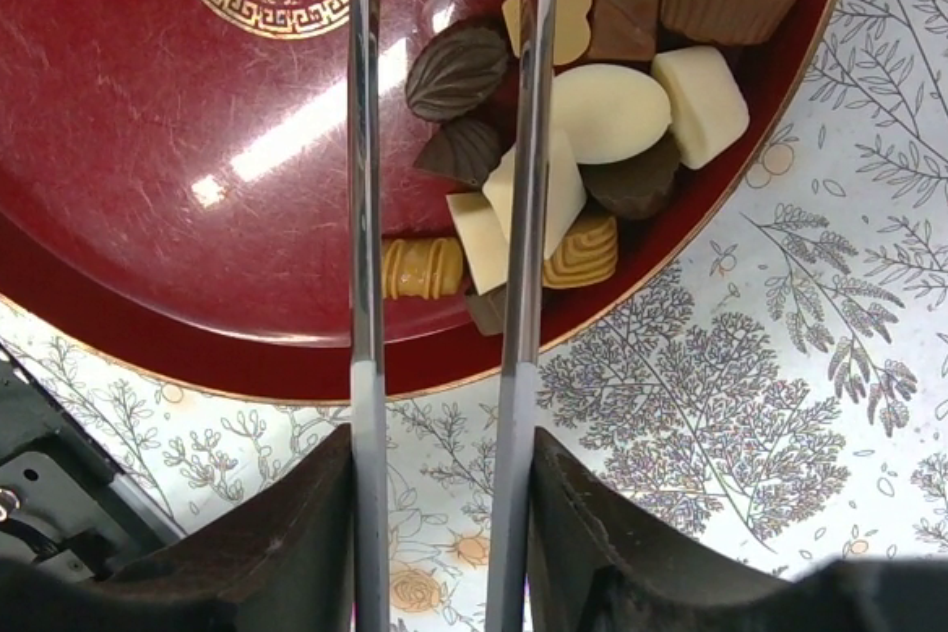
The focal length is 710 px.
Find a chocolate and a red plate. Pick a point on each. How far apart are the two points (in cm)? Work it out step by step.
Chocolate: pixel (456, 73), depth: about 20.0 cm
Red plate: pixel (83, 103), depth: about 22.4 cm
Offset in the image plane: about 12.0 cm
Depth offset = 22.4 - 20.0 = 2.4 cm
Total distance = sqrt(offset in the image plane^2 + depth offset^2) = sqrt(12.0^2 + 2.4^2) = 12.2 cm
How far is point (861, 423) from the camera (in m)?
0.27
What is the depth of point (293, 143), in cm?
22.7
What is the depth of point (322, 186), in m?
0.23
